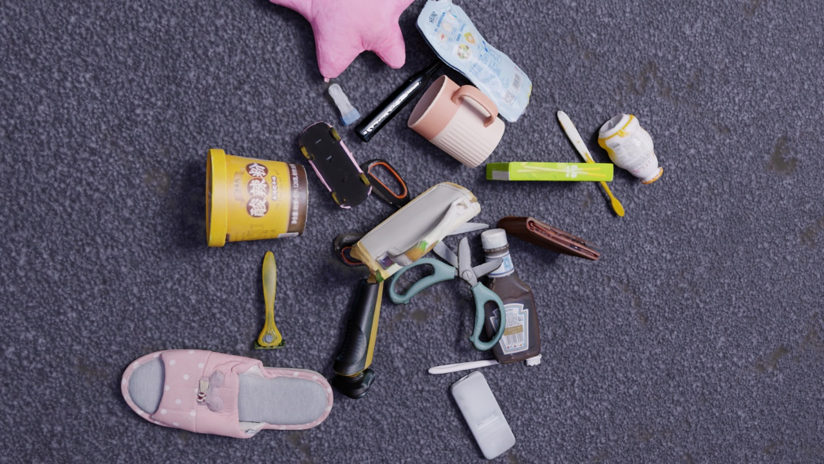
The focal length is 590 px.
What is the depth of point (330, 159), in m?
0.769
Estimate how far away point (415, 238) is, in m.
0.702
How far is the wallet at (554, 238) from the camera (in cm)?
84.1
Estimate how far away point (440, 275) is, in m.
0.825
